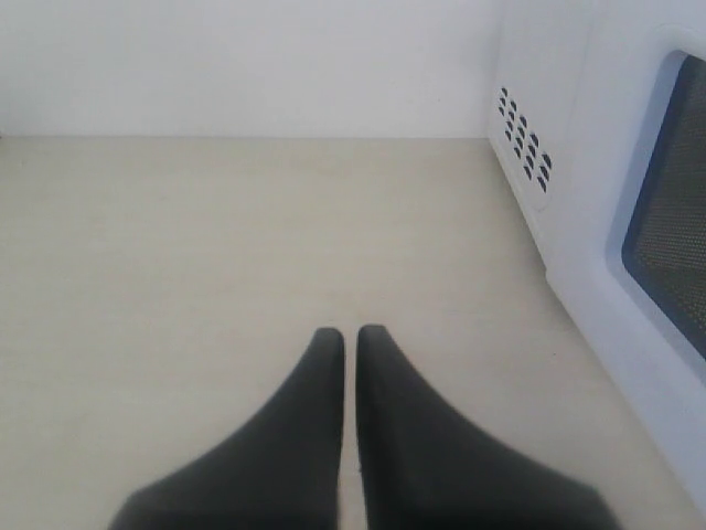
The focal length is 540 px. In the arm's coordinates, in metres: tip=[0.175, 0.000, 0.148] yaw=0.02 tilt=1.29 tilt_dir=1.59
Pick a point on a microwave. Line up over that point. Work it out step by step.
Microwave: at (597, 124)
Spot straight below the gripper: below the image
Gap right in the image ≈ 0.155 m
Gap up in the image ≈ 0.245 m
Image right, in the arm's axes = (cos(yaw), sin(yaw)) = (cos(0.02), sin(0.02)) = (1.000, 0.020)
Image up, in the arm's axes = (-sin(yaw), cos(yaw)) = (-0.020, 1.000)
Move = gap right · image right + gap up · image up = 0.155 · (1.000, 0.020) + 0.245 · (-0.020, 1.000) = (0.150, 0.248) m
Goal = tip + move = (0.175, 0.000) + (0.150, 0.248) = (0.325, 0.248) m
Distance to move = √(0.150² + 0.248²) = 0.290 m
Lined up already (within 0.02 m)? 0.290 ≥ 0.02, so no
